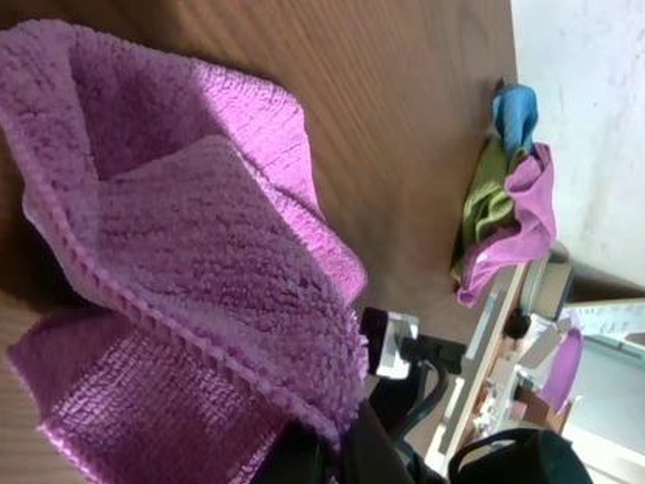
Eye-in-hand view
depth to the spot at (358, 123): 344 mm
the spot at (465, 221) distance from lens: 644 mm
nearer item, the spot at (557, 28) vs the spot at (447, 20): the spot at (447, 20)
the spot at (413, 416) range from camera: 297 mm
deeper object, the spot at (281, 104) vs the spot at (464, 199): the spot at (464, 199)
